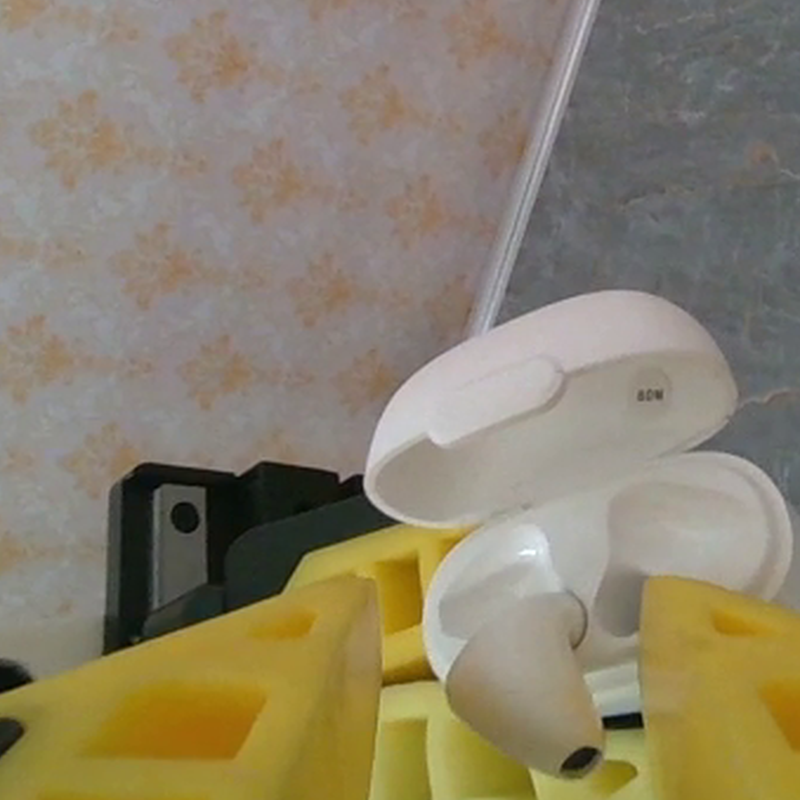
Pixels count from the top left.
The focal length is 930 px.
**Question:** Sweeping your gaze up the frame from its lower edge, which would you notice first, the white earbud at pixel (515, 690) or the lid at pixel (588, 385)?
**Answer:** the white earbud

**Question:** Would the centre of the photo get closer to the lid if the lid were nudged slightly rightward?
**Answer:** no

